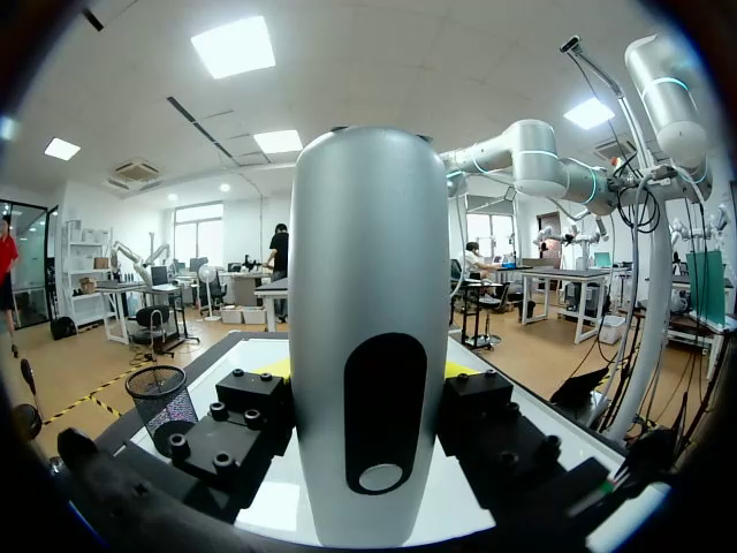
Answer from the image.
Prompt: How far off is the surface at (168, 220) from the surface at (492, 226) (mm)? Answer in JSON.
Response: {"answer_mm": 7883}

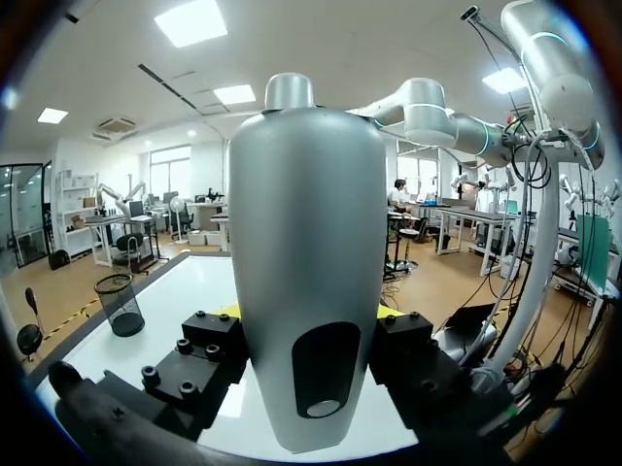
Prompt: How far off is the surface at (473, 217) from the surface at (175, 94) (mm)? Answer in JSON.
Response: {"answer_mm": 4612}

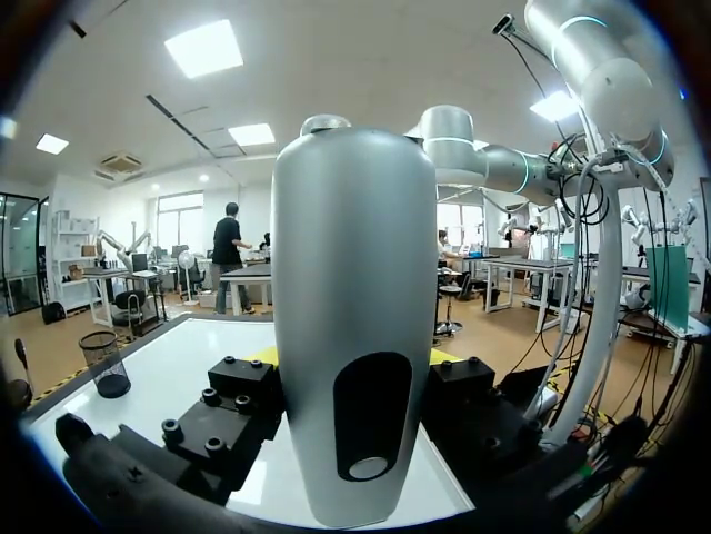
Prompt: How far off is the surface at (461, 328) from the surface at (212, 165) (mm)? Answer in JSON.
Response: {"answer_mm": 4725}

